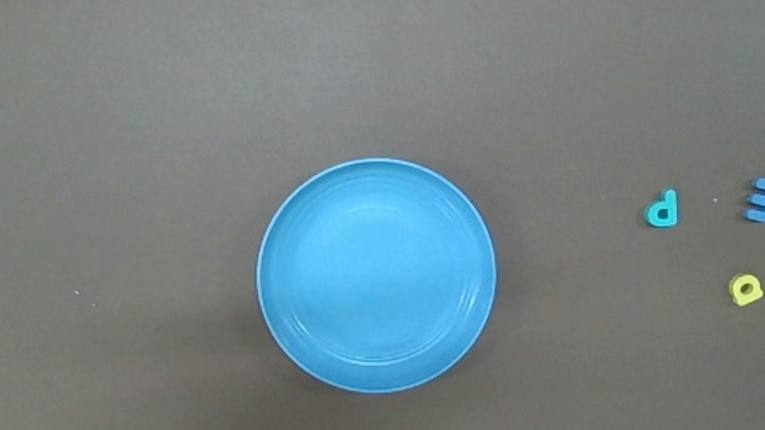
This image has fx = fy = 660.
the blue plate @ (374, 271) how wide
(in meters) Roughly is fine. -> about 0.20 meters
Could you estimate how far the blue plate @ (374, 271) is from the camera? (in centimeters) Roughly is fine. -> about 56 centimeters
